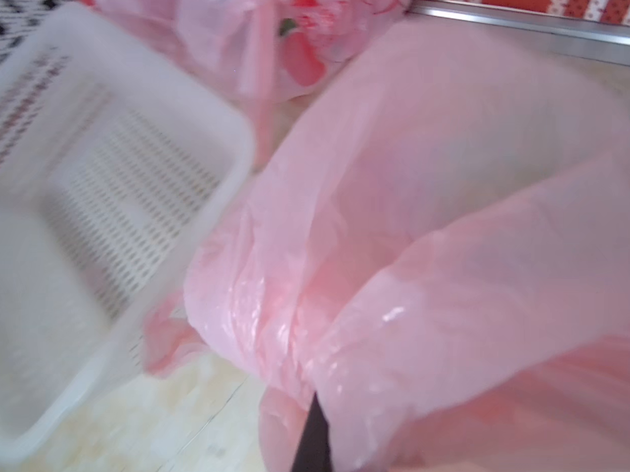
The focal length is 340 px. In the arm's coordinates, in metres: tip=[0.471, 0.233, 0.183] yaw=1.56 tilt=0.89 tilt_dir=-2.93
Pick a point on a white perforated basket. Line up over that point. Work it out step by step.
White perforated basket: at (72, 215)
Spot straight below the gripper: (386, 391)
Gap right in the image: about -0.348 m
Gap up in the image: about 0.167 m
Image right, in the arm's axes = (cos(yaw), sin(yaw)) = (cos(1.56), sin(1.56)) = (0.011, 1.000)
Image up, in the arm's axes = (-sin(yaw), cos(yaw)) = (-1.000, 0.011)
Move = gap right * image right + gap up * image up = -0.348 * (0.011, 1.000) + 0.167 * (-1.000, 0.011) = (-0.171, -0.346) m
Target = tip + move = (0.471, 0.233) + (-0.171, -0.346) = (0.300, -0.113) m
Distance to move = sqrt((-0.171)^2 + (-0.346)^2) = 0.386 m
Lined up before moving (within 0.02 m)? 0.386 >= 0.02, so no
